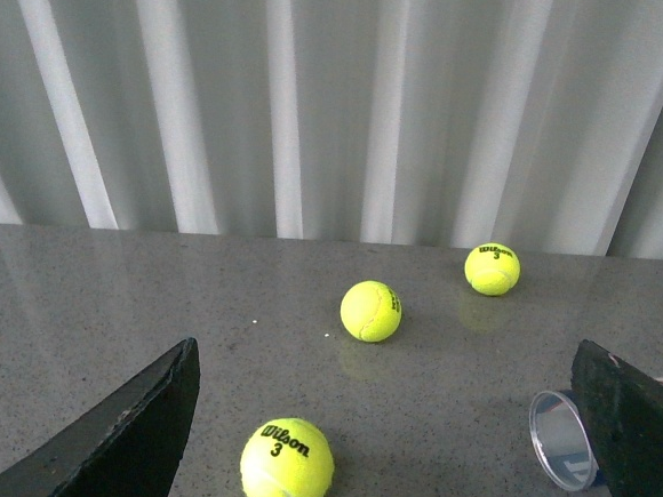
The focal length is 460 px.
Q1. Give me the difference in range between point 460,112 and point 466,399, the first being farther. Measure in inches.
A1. 7.0

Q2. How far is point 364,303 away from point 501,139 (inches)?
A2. 12.2

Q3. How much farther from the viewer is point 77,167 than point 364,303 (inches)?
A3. 7.3

